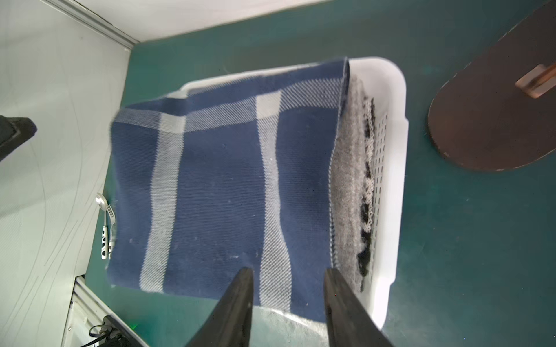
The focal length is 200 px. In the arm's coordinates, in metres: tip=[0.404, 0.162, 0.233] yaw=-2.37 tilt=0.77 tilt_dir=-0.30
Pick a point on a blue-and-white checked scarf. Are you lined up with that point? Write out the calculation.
Blue-and-white checked scarf: pixel (221, 157)
Where the gripper would land if it went straight down: (322, 256)
Gap right in the image ≈ -0.113 m
Gap up in the image ≈ 0.089 m
Image right, in the arm's axes = (cos(yaw), sin(yaw)) = (cos(-2.37), sin(-2.37)) = (-0.717, -0.697)
Image up, in the arm's axes = (-sin(yaw), cos(yaw)) = (0.697, -0.717)
Move = gap right × image right + gap up × image up = -0.113 × (-0.717, -0.697) + 0.089 × (0.697, -0.717) = (0.143, 0.015) m
New position = tip + move = (0.404, 0.162) + (0.143, 0.015) = (0.547, 0.177) m
Distance to move = √(0.143² + 0.015²) = 0.144 m
Lined up (within 0.02 m)? 0.144 ≥ 0.02, so no
